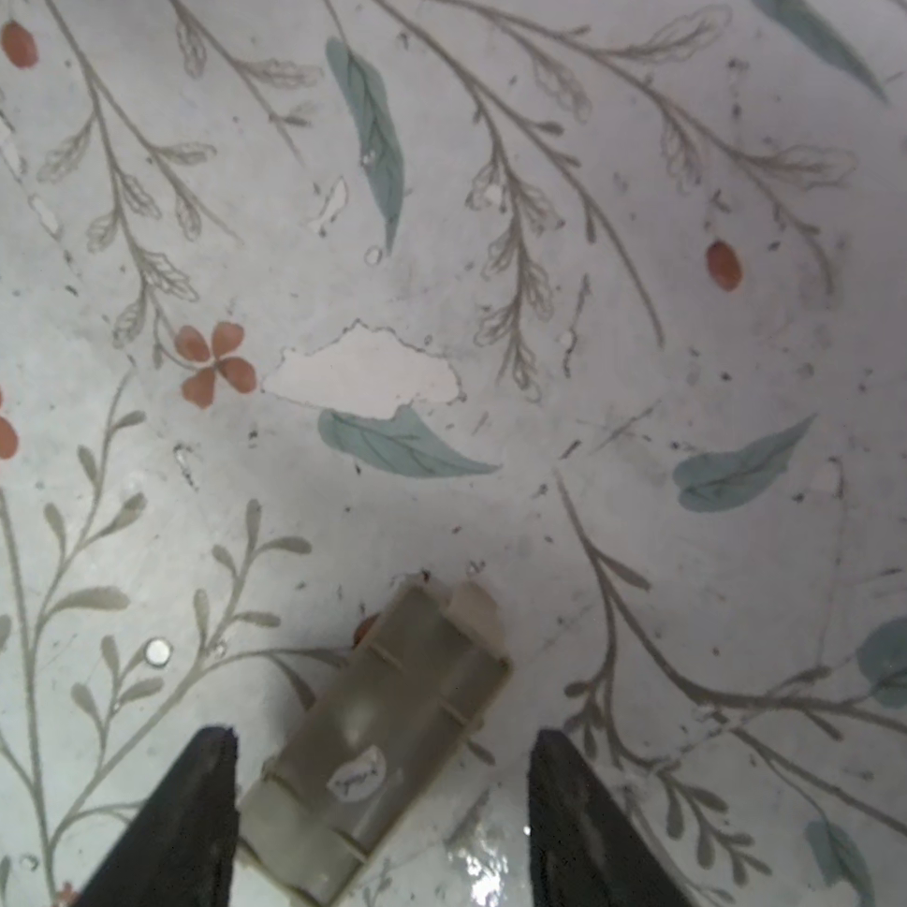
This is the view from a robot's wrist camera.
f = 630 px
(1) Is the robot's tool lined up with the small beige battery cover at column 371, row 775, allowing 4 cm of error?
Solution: yes
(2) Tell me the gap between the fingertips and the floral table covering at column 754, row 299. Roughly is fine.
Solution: 10 cm
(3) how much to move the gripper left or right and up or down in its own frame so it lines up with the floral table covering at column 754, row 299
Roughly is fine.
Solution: 7 cm to the right; 5 cm up
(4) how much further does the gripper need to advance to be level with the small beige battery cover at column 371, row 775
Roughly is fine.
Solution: 1 cm
